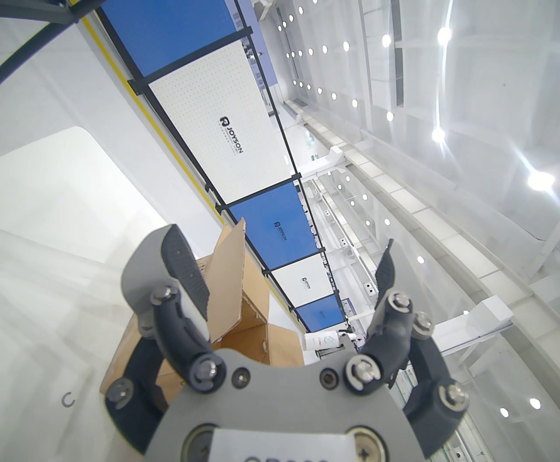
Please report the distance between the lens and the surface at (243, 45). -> 182.7 cm.
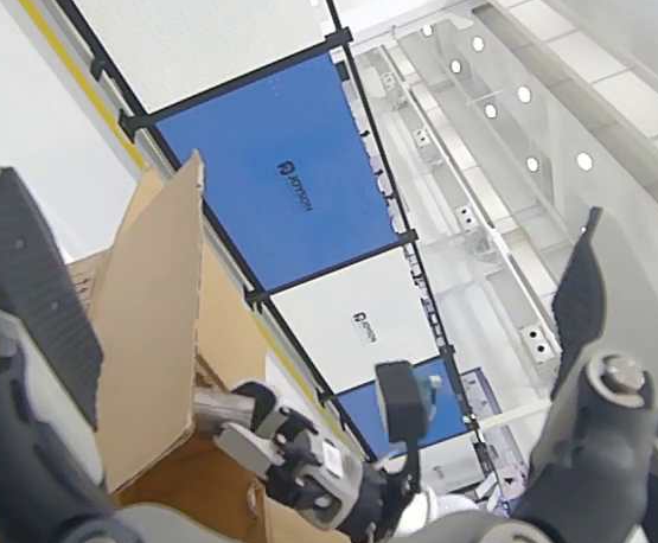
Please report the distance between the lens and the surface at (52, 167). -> 201.1 cm.
